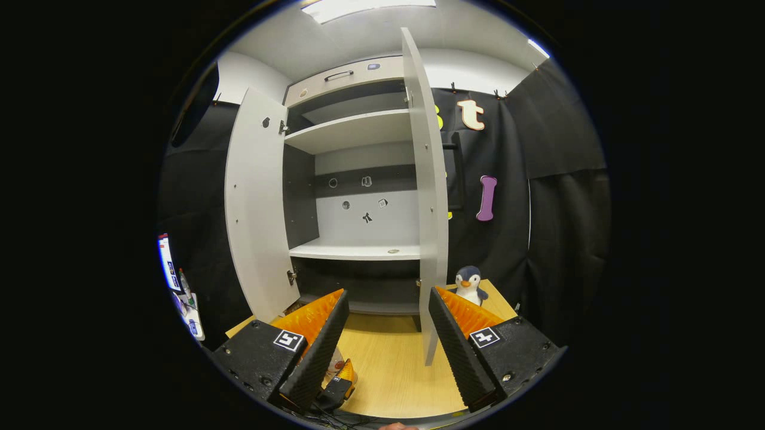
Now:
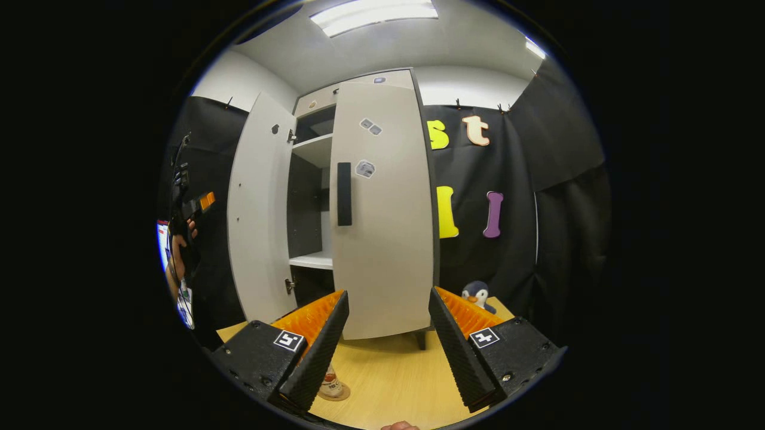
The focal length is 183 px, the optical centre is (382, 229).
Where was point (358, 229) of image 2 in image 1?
moved
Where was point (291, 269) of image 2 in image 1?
[292, 260]
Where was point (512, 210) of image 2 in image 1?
[505, 195]
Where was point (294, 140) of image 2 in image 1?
[286, 130]
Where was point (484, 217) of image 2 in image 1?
[477, 200]
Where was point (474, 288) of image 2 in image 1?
[467, 272]
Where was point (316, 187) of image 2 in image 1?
[309, 174]
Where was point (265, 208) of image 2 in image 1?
[261, 202]
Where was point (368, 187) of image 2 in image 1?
moved
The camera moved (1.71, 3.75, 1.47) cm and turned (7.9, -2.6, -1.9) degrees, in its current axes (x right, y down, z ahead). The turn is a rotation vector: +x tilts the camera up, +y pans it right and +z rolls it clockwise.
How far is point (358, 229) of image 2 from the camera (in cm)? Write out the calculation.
Match in image 1: it moved, so can't triangulate
Depth ≈ 36.3 cm
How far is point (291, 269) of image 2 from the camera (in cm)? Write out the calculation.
Match in image 1: (292, 260)
Lens distortion: too large to triangulate
Depth ≈ 62.2 cm
